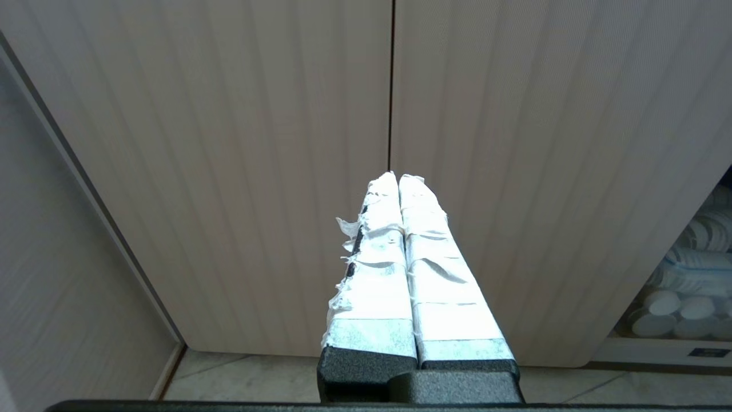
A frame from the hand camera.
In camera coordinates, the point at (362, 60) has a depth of 38.7 centimeters.
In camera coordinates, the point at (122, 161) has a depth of 47.4 centimeters.
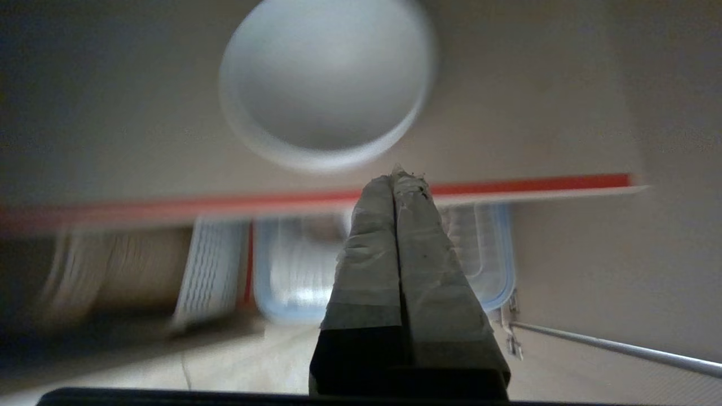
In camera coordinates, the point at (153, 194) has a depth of 27.2 centimeters.
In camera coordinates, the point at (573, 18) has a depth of 27.3 centimeters.
